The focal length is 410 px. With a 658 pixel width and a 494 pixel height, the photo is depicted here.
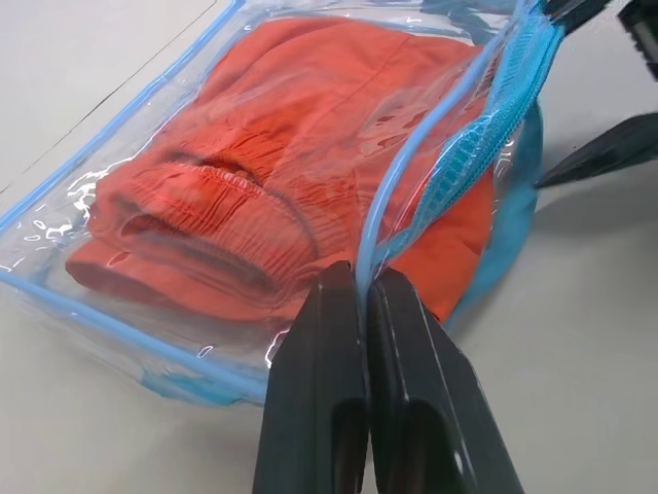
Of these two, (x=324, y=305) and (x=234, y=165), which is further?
(x=234, y=165)

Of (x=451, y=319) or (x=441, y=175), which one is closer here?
(x=441, y=175)

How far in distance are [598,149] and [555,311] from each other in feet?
0.242

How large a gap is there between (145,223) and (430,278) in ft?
0.379

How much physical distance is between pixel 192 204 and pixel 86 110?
0.487ft

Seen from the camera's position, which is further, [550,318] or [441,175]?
[550,318]

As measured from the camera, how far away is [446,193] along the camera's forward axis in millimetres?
98

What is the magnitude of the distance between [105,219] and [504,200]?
17.7 cm

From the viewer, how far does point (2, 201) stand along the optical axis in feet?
0.689

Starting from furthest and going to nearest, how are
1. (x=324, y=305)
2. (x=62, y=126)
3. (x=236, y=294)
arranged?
(x=62, y=126) → (x=236, y=294) → (x=324, y=305)

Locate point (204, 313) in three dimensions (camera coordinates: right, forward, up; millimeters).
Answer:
(-48, 157, -25)

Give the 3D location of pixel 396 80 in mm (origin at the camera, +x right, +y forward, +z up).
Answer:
(35, 210, 87)

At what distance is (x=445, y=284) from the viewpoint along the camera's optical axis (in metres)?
0.145

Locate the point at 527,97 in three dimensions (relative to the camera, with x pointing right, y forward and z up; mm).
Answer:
(57, 114, 43)

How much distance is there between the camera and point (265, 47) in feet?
0.808

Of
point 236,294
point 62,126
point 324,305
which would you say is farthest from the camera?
point 62,126

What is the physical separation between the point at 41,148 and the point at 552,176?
0.916 ft

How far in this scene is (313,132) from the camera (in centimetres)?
19.1

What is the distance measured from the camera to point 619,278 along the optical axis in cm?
16.4

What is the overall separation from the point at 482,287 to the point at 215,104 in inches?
6.61

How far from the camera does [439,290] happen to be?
0.144m

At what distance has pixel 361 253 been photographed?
8.7 centimetres

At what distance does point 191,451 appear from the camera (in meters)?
0.134
